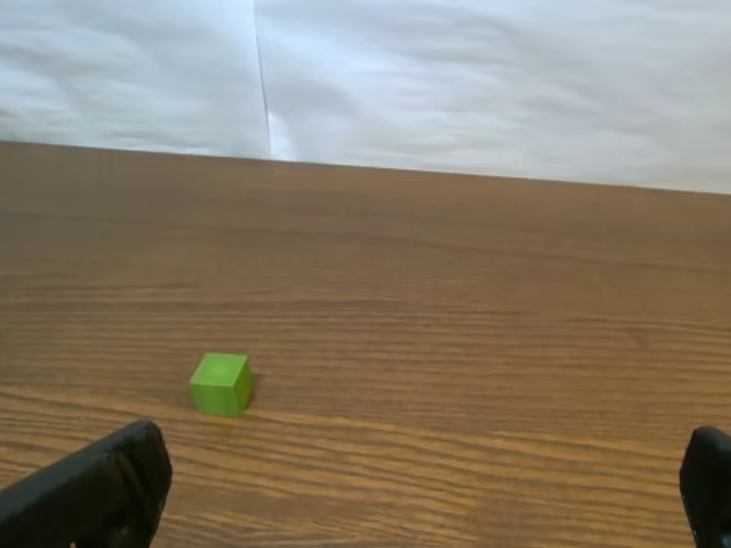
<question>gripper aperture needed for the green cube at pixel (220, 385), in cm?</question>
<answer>3.7</answer>
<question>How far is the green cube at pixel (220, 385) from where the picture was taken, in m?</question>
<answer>0.310</answer>
